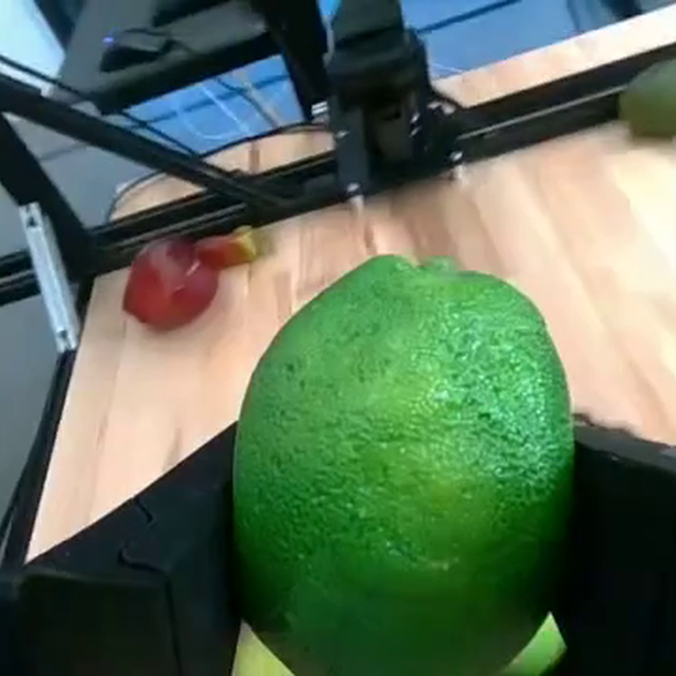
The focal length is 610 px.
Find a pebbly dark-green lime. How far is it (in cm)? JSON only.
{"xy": [400, 476], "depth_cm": 7.1}
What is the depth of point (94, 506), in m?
0.470
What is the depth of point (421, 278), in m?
0.084
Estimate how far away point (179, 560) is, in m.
0.062
